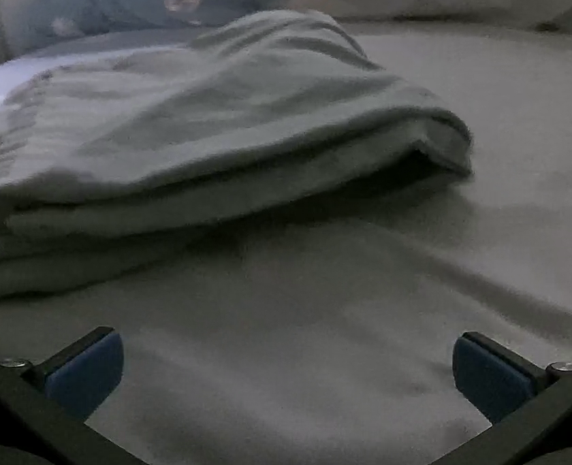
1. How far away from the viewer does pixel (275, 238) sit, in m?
approx. 0.232 meters
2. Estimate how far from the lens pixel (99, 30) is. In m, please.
approx. 0.833 meters
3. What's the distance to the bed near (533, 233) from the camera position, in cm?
approx. 21.3 centimeters
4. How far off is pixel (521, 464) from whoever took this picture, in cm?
approx. 6.2 centimeters
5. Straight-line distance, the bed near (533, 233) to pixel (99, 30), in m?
approx. 0.851 meters
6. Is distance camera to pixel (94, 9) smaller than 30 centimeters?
no
